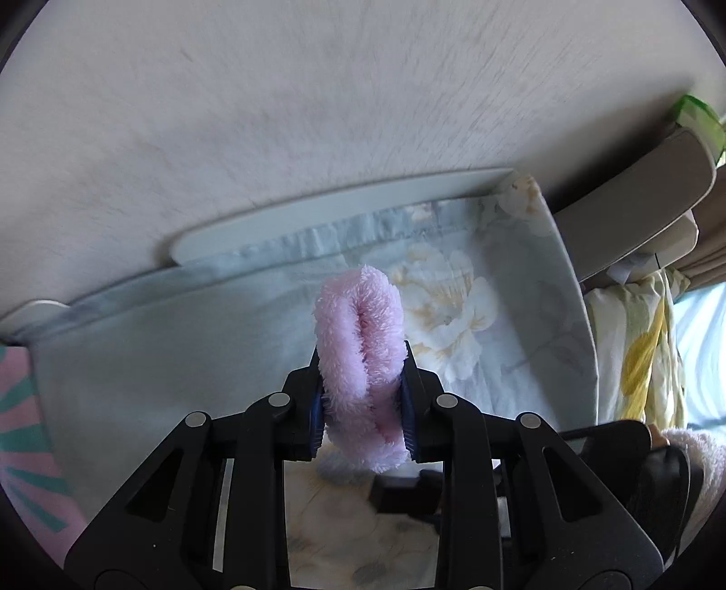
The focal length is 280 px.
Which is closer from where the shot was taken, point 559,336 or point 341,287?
point 341,287

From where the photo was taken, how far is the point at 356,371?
0.090 metres

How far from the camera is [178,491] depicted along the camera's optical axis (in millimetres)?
43

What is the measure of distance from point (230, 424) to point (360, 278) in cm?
6.7

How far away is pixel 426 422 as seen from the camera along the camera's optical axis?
71mm

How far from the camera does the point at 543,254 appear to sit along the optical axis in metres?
0.242

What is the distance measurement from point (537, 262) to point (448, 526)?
276 millimetres

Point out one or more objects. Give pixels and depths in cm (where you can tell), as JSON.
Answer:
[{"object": "fluffy pink plush hair scrunchie", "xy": [361, 363], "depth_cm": 9.1}, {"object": "white bench", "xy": [317, 210]}]

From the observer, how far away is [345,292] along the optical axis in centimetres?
10.0

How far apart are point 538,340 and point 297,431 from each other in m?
0.259

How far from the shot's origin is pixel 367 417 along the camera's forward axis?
90 millimetres

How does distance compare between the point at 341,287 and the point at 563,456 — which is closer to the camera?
the point at 563,456

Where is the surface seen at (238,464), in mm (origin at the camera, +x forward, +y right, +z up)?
(52, -29, -40)

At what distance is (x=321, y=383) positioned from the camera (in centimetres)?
9.1

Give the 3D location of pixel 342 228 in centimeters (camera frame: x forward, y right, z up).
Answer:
(21.3, -1.4, 5.3)

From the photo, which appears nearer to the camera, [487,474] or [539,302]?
[487,474]

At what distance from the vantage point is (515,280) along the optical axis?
0.828 feet

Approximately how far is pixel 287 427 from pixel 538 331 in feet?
0.859
